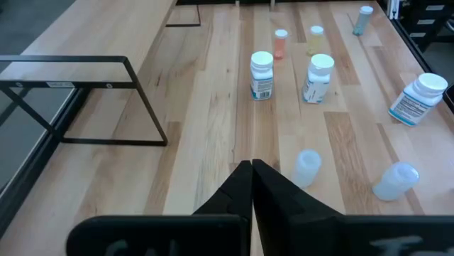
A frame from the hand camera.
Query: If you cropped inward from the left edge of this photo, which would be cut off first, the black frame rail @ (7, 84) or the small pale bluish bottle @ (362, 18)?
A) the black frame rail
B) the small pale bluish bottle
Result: A)
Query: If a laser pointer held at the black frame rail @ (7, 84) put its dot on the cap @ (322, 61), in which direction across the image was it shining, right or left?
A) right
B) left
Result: A)
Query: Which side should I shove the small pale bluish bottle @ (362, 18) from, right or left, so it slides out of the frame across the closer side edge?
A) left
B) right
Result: A)
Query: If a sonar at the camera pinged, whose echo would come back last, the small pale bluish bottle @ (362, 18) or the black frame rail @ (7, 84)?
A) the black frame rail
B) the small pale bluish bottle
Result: B)
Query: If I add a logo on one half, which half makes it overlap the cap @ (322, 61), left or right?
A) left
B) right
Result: B)
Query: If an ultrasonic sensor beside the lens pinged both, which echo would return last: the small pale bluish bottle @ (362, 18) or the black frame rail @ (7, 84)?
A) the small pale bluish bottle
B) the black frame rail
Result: A)
